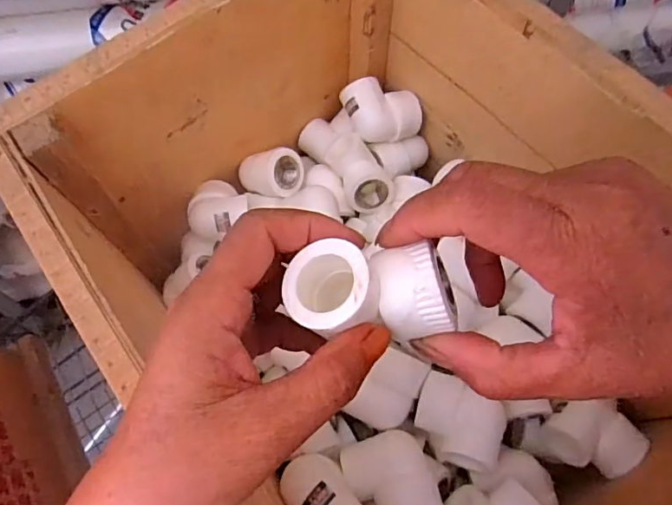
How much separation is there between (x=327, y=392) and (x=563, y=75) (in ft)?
0.809

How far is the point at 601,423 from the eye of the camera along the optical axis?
379 mm

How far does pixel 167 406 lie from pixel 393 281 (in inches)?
3.53

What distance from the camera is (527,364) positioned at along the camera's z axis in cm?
18.4

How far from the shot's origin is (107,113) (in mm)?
307

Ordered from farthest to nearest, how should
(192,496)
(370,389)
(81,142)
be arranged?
(370,389), (81,142), (192,496)

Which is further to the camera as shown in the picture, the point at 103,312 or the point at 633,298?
the point at 103,312

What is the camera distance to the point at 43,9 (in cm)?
59.3

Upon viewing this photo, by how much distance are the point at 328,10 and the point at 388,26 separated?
0.055 m

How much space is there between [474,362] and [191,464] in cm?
10.3

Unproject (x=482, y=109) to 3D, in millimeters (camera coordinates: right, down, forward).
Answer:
(111, -109, 392)

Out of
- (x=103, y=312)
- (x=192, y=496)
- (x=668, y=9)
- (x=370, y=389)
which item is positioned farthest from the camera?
(x=668, y=9)

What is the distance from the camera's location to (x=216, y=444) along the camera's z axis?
0.158 meters

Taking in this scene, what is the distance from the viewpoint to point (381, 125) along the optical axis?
43.1 cm

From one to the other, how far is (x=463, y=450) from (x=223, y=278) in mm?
233

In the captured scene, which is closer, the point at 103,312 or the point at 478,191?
the point at 478,191

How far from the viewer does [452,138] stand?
444mm

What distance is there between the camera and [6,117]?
27.3 cm

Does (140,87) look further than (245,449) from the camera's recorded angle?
Yes

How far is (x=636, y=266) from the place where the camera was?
0.545 ft

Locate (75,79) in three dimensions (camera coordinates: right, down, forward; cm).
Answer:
(-15.1, -10.0, 28.3)

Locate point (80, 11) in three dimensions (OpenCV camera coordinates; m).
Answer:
(-0.319, -0.300, 0.609)

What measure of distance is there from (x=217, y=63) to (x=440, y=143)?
213 mm
